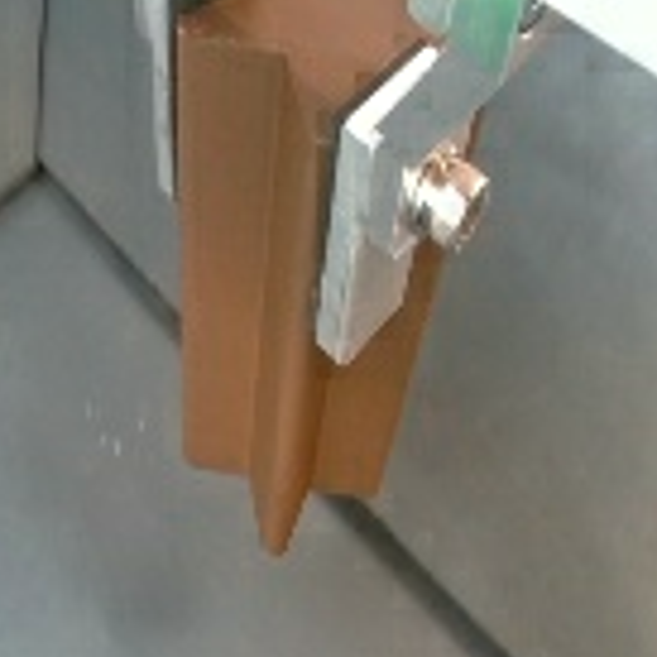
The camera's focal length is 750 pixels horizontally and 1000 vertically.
The spot at pixel <510, 438> and the spot at pixel <333, 74>: which is further from the camera?
spot at pixel <510, 438>
What's the z-distance of the spot at pixel <410, 606> from the camera (m)?
0.297
How far back from the lens is the spot at pixel <573, 486> (m)?
0.274
Along the viewing direction, how far away is the spot at pixel <227, 74> (m)?
0.134
Camera distance of the spot at pixel <338, 448> (m)?
0.187
Work out how far the spot at pixel <170, 582> is from the camera's viewpoint. I need it in m.
0.291
